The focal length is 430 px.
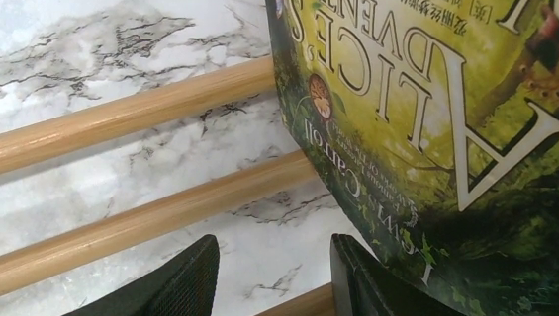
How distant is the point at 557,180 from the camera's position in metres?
0.069

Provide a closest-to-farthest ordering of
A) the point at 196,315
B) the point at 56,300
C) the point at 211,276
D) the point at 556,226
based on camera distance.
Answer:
1. the point at 556,226
2. the point at 196,315
3. the point at 211,276
4. the point at 56,300

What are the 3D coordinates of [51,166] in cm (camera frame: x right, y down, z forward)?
(-11.1, 0.4, 21.2)

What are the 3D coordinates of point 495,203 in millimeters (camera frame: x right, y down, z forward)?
(45, 9, 86)

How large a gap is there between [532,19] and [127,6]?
0.209 metres

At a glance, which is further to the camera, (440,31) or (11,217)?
(11,217)

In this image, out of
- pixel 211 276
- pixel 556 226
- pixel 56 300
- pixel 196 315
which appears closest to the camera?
pixel 556 226

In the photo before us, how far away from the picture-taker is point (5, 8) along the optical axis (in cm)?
21.7

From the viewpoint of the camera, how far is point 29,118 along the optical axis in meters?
0.212

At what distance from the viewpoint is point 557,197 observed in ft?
0.231

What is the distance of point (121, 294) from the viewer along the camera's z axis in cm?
9.1

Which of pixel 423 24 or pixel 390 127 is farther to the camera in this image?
pixel 390 127

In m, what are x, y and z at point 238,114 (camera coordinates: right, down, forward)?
(-0.022, -0.023, 0.234)

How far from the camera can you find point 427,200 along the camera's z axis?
110 millimetres

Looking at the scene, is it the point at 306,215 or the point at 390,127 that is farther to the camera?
the point at 306,215

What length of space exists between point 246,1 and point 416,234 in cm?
17.2

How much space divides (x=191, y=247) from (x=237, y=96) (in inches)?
3.81

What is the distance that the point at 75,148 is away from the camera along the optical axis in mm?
192

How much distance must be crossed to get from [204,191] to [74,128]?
0.201 ft

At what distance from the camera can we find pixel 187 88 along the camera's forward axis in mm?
198

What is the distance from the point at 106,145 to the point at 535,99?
19.7 cm

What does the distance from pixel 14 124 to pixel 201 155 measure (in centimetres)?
8.9

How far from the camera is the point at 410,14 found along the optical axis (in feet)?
0.301
